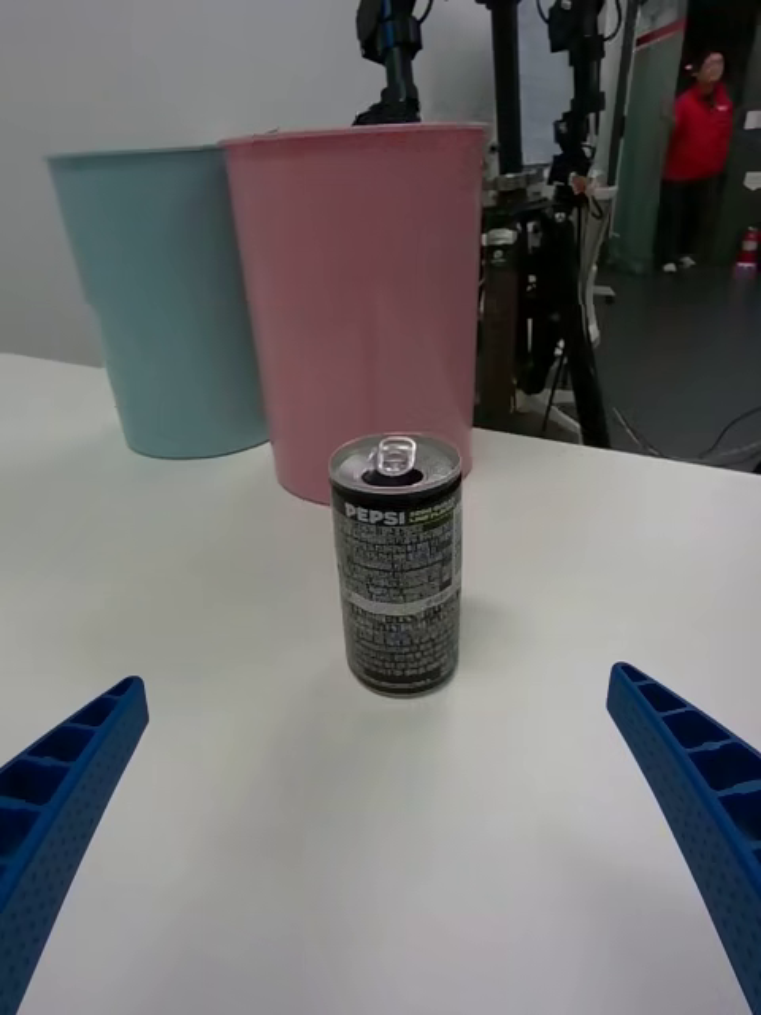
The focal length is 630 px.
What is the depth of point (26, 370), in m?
0.772
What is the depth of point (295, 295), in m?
0.355
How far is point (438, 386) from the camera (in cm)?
39.1
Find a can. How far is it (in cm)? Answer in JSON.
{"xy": [398, 568], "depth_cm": 23.7}
